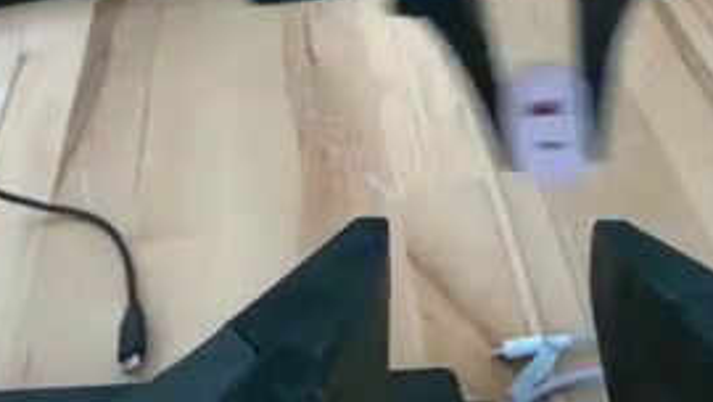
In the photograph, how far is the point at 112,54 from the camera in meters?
0.563

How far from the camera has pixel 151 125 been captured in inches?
20.03

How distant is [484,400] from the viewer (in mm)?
357

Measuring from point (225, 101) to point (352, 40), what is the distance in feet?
0.288

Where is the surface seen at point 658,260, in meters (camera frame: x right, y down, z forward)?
(0.032, 0.006, 0.090)

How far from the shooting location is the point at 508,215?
0.418 metres

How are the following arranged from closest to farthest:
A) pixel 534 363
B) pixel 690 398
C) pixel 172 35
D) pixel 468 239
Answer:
1. pixel 690 398
2. pixel 534 363
3. pixel 468 239
4. pixel 172 35

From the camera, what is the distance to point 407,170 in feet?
1.479

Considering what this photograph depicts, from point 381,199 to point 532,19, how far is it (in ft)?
0.541

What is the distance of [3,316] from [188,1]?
257mm

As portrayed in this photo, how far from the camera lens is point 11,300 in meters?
0.438

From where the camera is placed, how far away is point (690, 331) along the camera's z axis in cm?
7.5

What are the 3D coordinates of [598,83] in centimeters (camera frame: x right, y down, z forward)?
(8.5, -4.1, 29.3)

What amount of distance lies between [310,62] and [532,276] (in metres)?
0.209

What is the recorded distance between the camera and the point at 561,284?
38.7cm

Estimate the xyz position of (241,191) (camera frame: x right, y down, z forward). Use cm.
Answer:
(-6.0, -0.6, 46.1)

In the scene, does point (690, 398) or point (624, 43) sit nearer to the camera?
point (690, 398)

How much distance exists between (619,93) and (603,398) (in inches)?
7.22

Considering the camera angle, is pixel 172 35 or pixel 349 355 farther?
pixel 172 35

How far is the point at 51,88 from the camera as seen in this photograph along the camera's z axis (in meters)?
0.549

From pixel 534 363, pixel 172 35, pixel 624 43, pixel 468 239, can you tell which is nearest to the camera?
pixel 534 363

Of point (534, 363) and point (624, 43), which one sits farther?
point (624, 43)

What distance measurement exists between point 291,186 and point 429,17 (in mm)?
188
